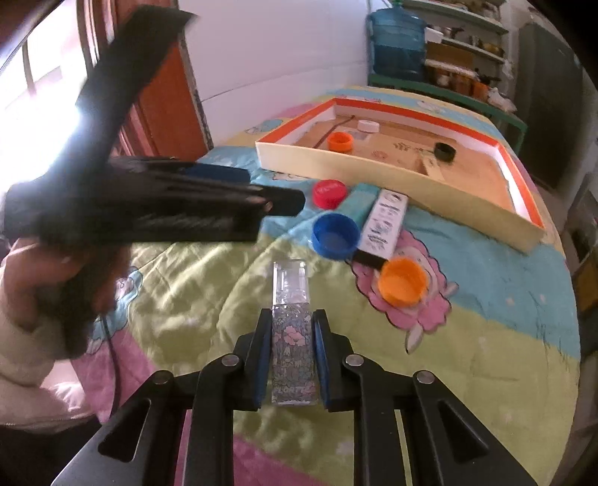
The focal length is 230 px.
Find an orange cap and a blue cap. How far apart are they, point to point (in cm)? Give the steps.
Orange cap: pixel (401, 280), depth ≈ 13.2 cm
Blue cap: pixel (335, 237), depth ≈ 14.5 cm
Difference in the image plane ≈ 4.9 cm
Depth difference = 14.5 − 13.2 = 1.3 cm
Total distance = √(difference in the image plane² + depth difference²) = √(4.9² + 1.3²) = 5.1 cm
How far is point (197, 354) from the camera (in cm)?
12.1
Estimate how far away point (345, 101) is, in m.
0.328
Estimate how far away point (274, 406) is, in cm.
10.0
